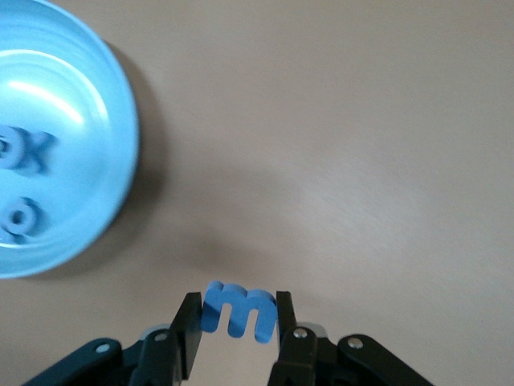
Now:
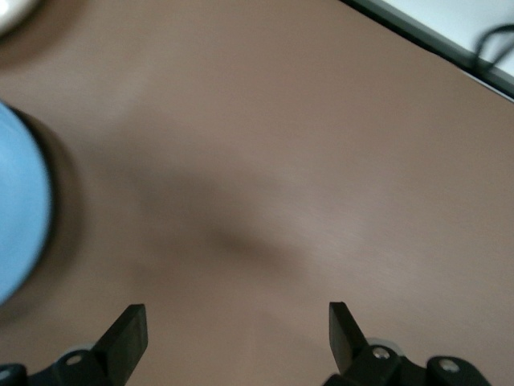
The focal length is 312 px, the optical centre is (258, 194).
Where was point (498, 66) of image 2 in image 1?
out of view
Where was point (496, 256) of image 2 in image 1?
out of view
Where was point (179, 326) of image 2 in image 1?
[274, 250]
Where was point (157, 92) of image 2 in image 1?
out of view
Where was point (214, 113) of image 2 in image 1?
[292, 11]
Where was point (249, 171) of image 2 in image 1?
[337, 73]
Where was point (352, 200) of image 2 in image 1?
[454, 96]
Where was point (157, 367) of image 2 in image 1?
hidden
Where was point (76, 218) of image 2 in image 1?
[148, 142]
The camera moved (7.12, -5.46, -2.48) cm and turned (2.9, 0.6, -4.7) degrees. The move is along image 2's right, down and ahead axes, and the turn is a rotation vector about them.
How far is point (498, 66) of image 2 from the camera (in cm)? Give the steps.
Same point in image 1: out of view, so can't triangulate
Depth ≈ 26.4 cm
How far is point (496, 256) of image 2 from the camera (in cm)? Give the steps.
Same point in image 1: out of view, so can't triangulate
Depth ≈ 25.9 cm
